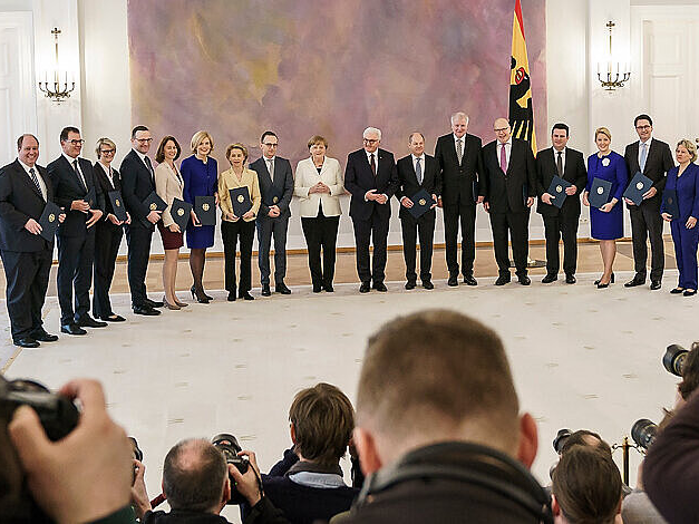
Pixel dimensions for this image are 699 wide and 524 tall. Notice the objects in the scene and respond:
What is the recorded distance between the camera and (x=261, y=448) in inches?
204

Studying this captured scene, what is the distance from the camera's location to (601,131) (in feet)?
32.8

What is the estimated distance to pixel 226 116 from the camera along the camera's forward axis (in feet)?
42.7

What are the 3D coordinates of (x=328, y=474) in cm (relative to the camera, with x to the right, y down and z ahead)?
(-6, 64, 295)

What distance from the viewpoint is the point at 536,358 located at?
7.05m

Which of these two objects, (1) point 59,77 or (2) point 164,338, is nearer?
(2) point 164,338

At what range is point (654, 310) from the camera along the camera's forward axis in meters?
8.67

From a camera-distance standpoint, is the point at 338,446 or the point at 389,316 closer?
the point at 338,446

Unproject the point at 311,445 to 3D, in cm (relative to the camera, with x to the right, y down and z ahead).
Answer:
(-12, 56, 301)

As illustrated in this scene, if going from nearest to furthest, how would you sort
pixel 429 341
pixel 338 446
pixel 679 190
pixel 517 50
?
pixel 429 341 → pixel 338 446 → pixel 679 190 → pixel 517 50

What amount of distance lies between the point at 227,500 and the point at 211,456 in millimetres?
220

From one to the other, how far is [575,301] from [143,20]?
6.99 meters

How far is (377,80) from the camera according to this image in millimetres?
13287

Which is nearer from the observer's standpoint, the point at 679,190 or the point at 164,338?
the point at 164,338

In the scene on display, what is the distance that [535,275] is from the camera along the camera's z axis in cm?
1092

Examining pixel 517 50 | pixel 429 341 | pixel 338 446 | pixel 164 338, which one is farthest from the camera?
pixel 517 50

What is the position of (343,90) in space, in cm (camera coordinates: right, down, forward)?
(-8, -231, 1324)

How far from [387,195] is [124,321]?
3.02 metres

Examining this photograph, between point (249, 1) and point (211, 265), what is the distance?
3.59m

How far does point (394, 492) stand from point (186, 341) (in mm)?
7227

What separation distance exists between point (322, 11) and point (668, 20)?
4.83 metres

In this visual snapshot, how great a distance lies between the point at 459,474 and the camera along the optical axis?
0.72 m

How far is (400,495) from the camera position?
28.5 inches
